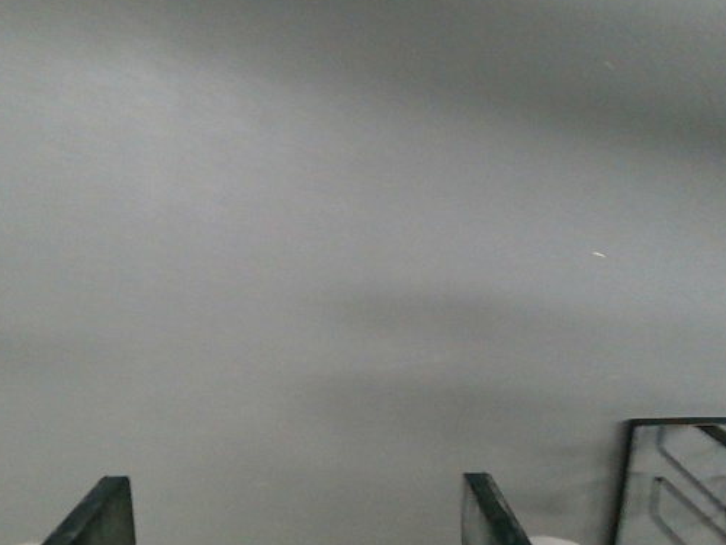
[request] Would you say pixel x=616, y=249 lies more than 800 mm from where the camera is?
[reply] no
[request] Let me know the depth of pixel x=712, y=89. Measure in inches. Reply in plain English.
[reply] The distance from the camera to pixel x=712, y=89 is 19 in.
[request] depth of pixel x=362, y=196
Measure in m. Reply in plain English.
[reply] From where the picture was taken, pixel x=362, y=196 is about 0.46 m away.
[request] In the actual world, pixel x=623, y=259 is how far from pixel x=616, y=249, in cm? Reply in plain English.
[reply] As the crow flies, pixel x=623, y=259 to pixel x=616, y=249 is 1 cm.
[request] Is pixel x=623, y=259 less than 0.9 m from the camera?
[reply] yes
